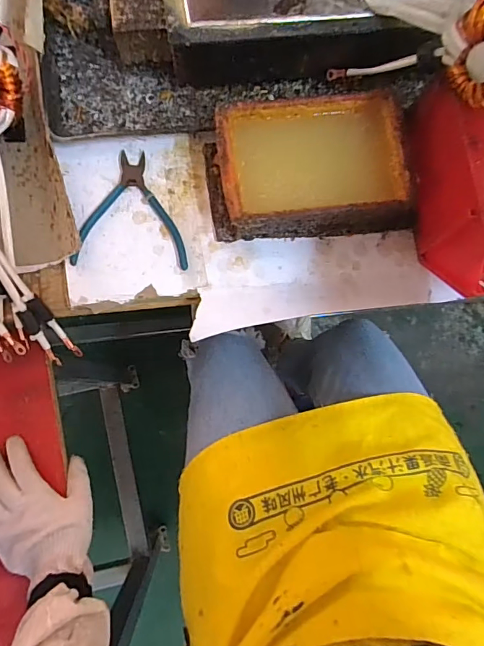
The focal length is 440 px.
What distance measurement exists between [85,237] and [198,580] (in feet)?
1.31

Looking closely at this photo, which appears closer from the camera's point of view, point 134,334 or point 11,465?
point 11,465

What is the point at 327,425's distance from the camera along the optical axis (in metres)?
0.53

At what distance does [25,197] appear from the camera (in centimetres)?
52.8

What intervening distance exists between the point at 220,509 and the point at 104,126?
46.1 centimetres

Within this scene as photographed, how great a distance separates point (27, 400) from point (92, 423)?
736mm

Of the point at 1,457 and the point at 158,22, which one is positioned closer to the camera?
the point at 158,22

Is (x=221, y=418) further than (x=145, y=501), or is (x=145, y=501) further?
(x=145, y=501)

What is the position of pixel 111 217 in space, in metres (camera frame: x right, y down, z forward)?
(-0.150, -0.121, 0.501)

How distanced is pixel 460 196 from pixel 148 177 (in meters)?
0.34

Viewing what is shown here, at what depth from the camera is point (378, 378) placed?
576 mm

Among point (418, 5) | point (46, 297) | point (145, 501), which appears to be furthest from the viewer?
point (145, 501)

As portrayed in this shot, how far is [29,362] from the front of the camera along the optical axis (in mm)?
550

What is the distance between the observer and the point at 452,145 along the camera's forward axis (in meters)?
0.44

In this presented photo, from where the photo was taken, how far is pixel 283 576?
428 mm

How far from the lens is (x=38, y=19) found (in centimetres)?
46.0

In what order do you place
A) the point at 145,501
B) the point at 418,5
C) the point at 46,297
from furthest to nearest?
the point at 145,501
the point at 46,297
the point at 418,5

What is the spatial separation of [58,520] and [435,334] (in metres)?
1.25

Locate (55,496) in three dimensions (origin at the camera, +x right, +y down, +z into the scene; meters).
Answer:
(-0.217, 0.202, 0.509)

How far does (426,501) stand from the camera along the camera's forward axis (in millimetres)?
473

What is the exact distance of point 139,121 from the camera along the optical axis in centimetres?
51.7

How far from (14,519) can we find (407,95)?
27.20 inches

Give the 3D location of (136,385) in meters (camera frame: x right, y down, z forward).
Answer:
(-0.290, 0.171, 1.194)
